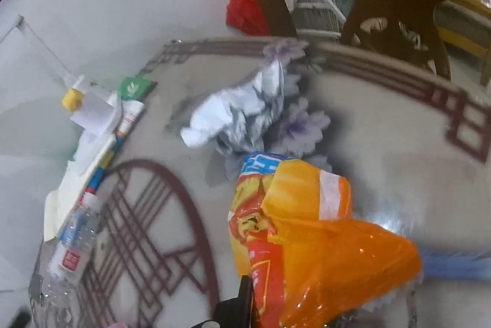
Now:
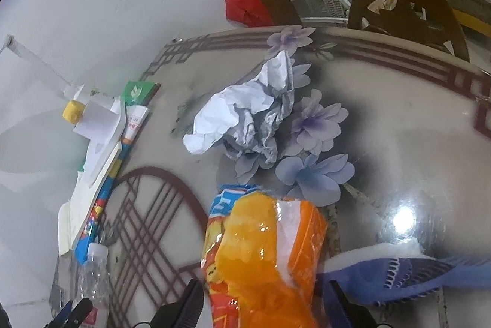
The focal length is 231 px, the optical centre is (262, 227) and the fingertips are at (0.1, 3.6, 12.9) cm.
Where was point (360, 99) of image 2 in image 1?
[343, 109]
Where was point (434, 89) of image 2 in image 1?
[412, 103]
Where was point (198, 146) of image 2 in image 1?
[195, 139]
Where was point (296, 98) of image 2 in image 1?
[284, 105]
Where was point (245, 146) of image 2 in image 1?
[236, 143]
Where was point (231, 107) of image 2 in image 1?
[227, 107]
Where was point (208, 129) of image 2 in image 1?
[204, 125]
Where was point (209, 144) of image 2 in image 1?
[204, 139]
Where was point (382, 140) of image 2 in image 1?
[359, 146]
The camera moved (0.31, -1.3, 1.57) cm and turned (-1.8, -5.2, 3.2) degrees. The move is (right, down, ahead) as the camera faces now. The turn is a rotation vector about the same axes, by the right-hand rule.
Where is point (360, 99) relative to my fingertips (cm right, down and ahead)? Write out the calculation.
Same point in image 1: (343, 109)
Lens distortion: too large to triangulate
Depth ≈ 14.8 cm
Right of the camera ≈ 7.7 cm
Down from the camera ≈ -10.0 cm
From the fingertips = (right, down, depth) - fingertips = (7.7, -10.0, 14.8) - (0.1, 3.6, 12.9) = (7.6, -13.6, 1.9) cm
Between the fingers? no
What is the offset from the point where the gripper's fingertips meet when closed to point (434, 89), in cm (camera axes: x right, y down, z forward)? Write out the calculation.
Same point in image 1: (412, 103)
Lens distortion: too large to triangulate
Depth ≈ 11.7 cm
Right of the camera ≈ 13.4 cm
Down from the camera ≈ -10.8 cm
From the fingertips = (right, down, depth) - fingertips = (13.4, -10.8, 11.7) - (0.1, 3.6, 12.9) = (13.3, -14.4, -1.2) cm
Between the fingers? no
